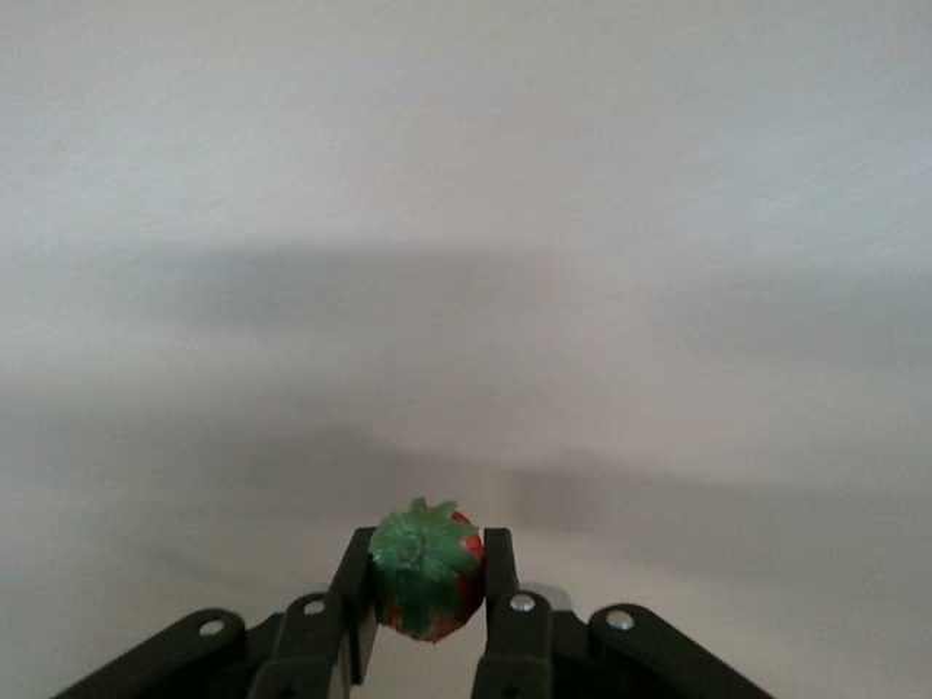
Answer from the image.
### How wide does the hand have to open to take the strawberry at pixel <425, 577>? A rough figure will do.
3 centimetres.

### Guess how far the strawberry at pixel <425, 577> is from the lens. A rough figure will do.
13 centimetres.

